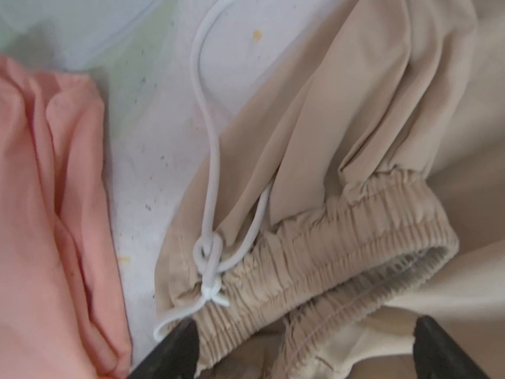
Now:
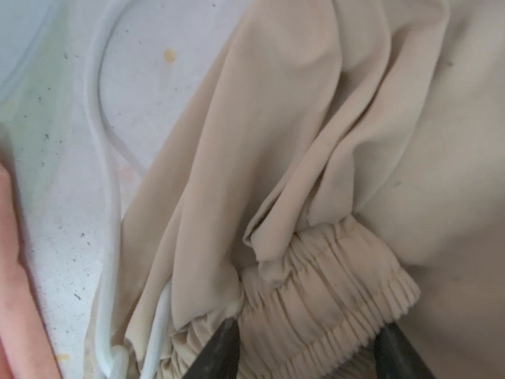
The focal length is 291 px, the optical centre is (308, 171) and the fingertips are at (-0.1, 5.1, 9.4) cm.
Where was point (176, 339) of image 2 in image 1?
[268, 231]
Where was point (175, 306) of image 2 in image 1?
[272, 205]
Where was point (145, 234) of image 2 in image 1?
[239, 152]
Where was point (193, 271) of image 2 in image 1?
[297, 177]
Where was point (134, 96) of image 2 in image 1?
[226, 58]
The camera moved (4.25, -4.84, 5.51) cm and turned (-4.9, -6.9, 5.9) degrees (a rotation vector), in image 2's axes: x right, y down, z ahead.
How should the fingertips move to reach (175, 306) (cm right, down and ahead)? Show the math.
In image 1: (272, 205)
Lens distortion: small
Corrected for the turn = (272, 205) rotated by (4.9, 6.9, -5.9) degrees = (310, 182)
Parallax in x = 310 - 175 = 135 px
Pixels from centre = 310 - 308 = 2 px
Depth = (focal length · move right - pixels from centre · move ahead) / parallax = (291 · 4.25 - 2 · 5.51) / 135 = (1236.75 - 11.02) / 135 = 1225.73 / 135 = 9.1 cm
Right of the camera ≈ -4.2 cm
Down from the camera ≈ 3.9 cm
Offset = (right, down, depth) - fingertips = (-4.2, 3.9, 9.1) - (-0.1, 5.1, 9.4) = (-4.1, -1.2, -0.3) cm
Between the fingers? maybe
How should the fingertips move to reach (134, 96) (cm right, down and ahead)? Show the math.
In image 1: (226, 58)
Lens distortion: small
Corrected for the turn = (226, 58) rotated by (4.9, 6.9, -5.9) degrees = (248, 40)
Parallax in x = 248 - 134 = 114 px
Pixels from centre = 248 - 308 = -60 px
Depth = (focal length · move right - pixels from centre · move ahead) / parallax = (291 · 4.25 - (-60) · 5.51) / 114 = (1236.75 - (-330.6)) / 114 = 1567.35 / 114 = 13.7 cm
Right of the camera ≈ -8.1 cm
Down from the camera ≈ -3.3 cm
Offset = (right, down, depth) - fingertips = (-8.1, -3.3, 13.7) - (-0.1, 5.1, 9.4) = (-8.0, -8.4, 4.3) cm
Between the fingers? no
